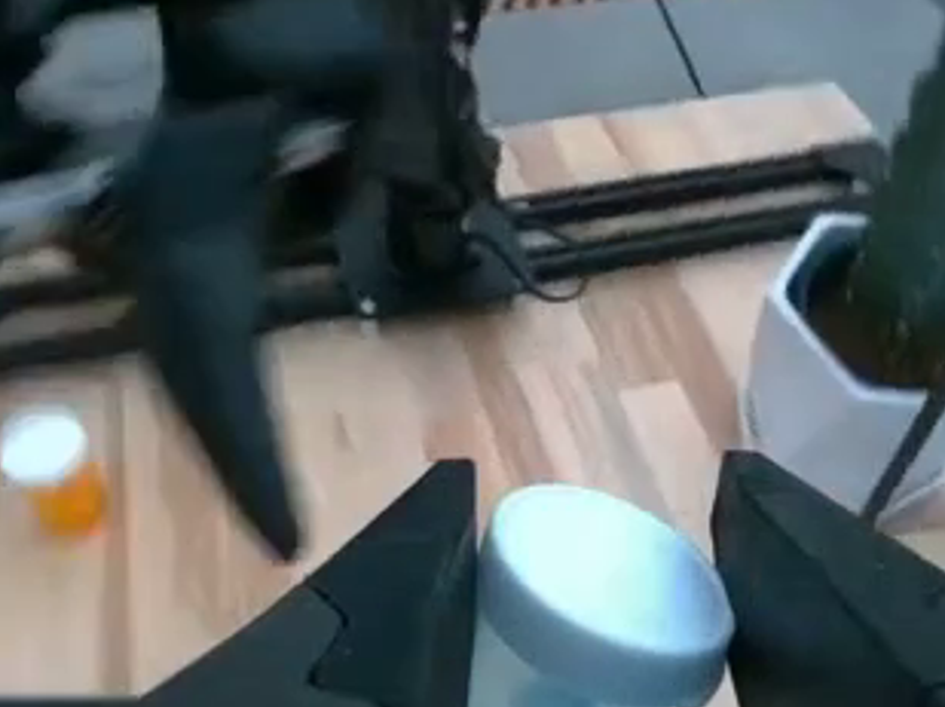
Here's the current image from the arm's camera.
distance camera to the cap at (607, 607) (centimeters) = 9.3
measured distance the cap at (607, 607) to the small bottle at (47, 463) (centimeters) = 49.9
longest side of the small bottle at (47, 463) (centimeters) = 7.7
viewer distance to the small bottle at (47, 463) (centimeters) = 52.4
